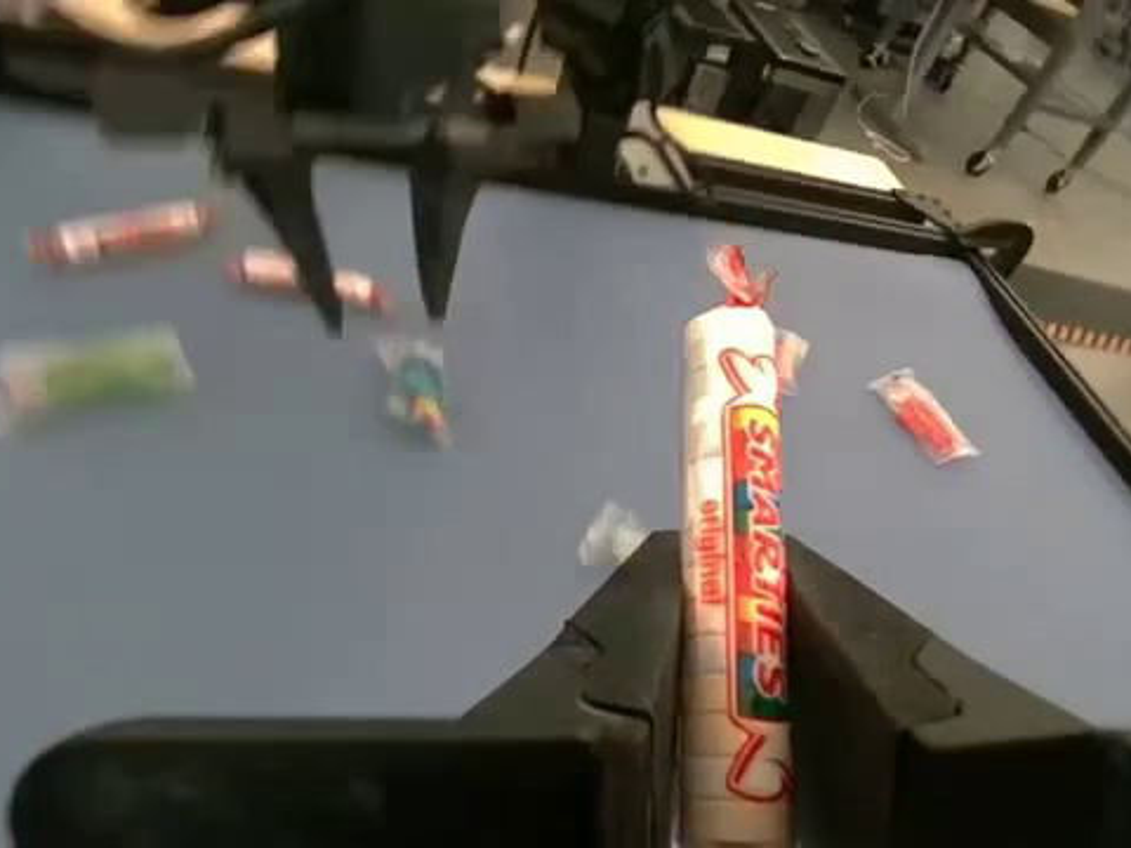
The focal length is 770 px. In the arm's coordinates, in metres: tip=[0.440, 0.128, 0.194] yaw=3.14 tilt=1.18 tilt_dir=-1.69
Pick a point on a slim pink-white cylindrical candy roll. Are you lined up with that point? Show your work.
Slim pink-white cylindrical candy roll: pixel (736, 509)
Where the gripper would land if it went straight down: (730, 557)
Offset right in the picture ≈ -0.006 m
Offset up in the picture ≈ -0.009 m, after correcting for the viewing angle (in raw pixels, the point is above the landing spot)
Picture right, in the arm's axes = (cos(yaw), sin(yaw)) = (cos(3.14), sin(3.14)) = (-1.000, 0.002)
Picture up, in the arm's axes = (-sin(yaw), cos(yaw)) = (-0.002, -1.000)
Move = offset right * picture right + offset up * picture up = -0.006 * (-1.000, 0.002) + (-0.009) * (-0.002, -1.000) = (0.006, 0.009) m
Target = tip + move = (0.440, 0.128) + (0.006, 0.009) = (0.446, 0.137) m
Distance to move = sqrt(0.006^2 + 0.009^2) = 0.011 m
Lined up (within 0.02 m)? 0.011 < 0.02, so yes
